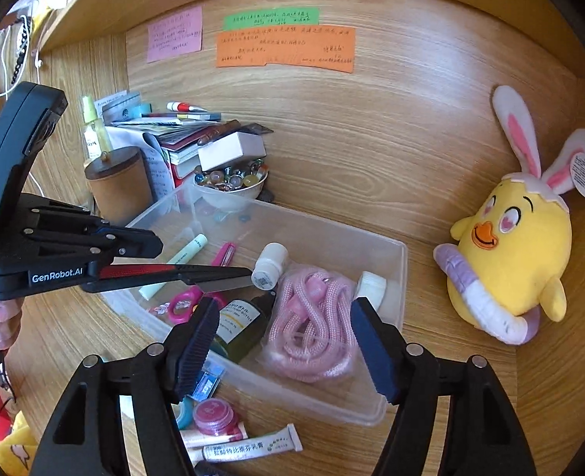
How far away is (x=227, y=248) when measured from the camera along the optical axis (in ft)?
0.92

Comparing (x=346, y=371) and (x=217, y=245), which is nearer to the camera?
(x=346, y=371)

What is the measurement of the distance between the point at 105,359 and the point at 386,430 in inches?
10.63

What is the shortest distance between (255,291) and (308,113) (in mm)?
239

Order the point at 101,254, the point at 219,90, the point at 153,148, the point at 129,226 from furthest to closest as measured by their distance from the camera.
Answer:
1. the point at 219,90
2. the point at 153,148
3. the point at 129,226
4. the point at 101,254

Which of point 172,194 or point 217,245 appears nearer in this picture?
point 172,194

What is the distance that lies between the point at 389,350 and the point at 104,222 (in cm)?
20.4

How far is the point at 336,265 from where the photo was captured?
0.25 m

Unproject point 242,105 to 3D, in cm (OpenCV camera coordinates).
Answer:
(-7.4, -20.3, 32.0)

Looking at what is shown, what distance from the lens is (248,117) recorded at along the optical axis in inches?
13.00

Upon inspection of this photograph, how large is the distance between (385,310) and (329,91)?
0.26 m

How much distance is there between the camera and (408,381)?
6.2 cm

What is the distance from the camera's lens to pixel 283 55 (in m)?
0.25

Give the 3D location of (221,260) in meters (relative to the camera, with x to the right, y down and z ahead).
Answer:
(-0.081, 0.025, 0.265)

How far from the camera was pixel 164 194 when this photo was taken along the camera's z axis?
0.34 metres

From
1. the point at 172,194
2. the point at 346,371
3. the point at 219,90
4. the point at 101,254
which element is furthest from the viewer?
the point at 219,90

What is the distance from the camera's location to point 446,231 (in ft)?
1.00

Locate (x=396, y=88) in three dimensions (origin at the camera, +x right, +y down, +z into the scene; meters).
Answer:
(0.127, -0.181, 0.228)

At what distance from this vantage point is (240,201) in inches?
9.83

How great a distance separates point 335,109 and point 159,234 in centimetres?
26.7

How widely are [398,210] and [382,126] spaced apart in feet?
0.41

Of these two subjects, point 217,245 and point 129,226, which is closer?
point 129,226

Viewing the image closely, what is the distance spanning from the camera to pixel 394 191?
31.1 centimetres
